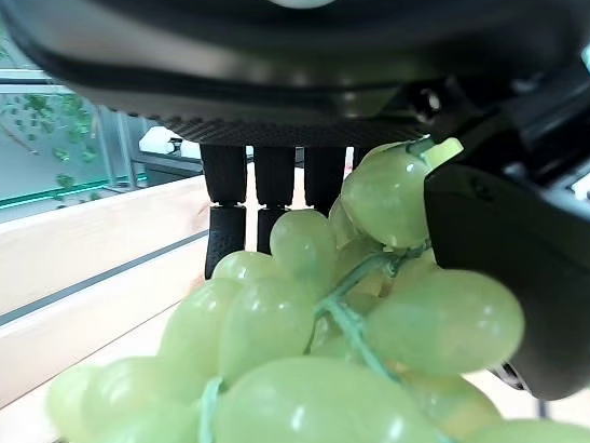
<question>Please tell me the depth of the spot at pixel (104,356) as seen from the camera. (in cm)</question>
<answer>Its depth is about 26.1 cm.</answer>
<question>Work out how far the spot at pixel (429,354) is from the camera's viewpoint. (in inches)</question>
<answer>The depth is 2.3 in.</answer>
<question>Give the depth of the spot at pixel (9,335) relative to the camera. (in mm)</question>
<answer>Roughly 212 mm from the viewpoint.</answer>
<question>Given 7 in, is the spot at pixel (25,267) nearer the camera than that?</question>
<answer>no</answer>
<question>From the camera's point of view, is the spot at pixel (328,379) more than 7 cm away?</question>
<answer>no</answer>
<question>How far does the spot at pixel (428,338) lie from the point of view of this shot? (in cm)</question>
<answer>The spot at pixel (428,338) sits about 5.9 cm away.</answer>
